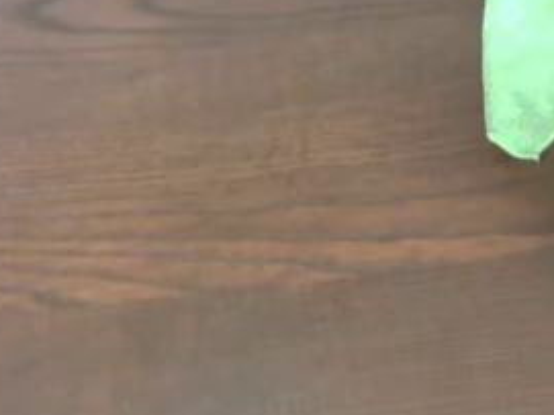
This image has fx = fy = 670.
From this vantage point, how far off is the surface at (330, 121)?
0.452 m
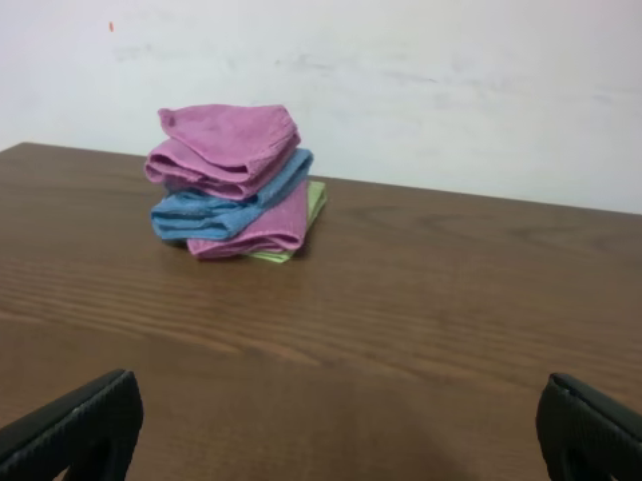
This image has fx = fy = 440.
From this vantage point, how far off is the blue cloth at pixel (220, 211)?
0.400 m
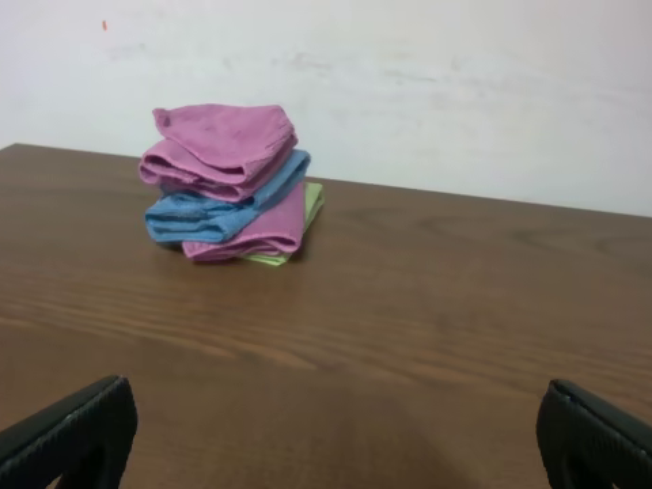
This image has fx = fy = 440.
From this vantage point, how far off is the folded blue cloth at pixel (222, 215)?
0.397 m
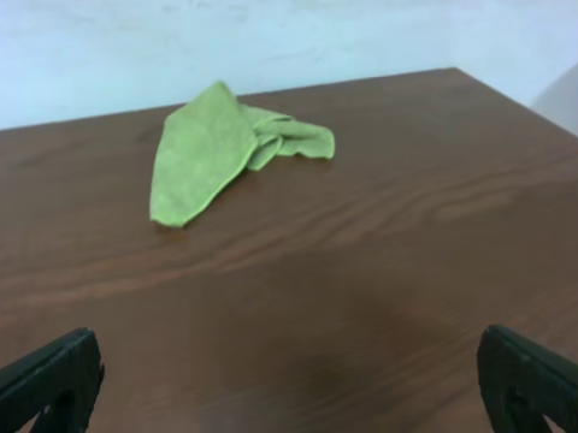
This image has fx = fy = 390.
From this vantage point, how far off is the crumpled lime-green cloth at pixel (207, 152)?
0.442 m
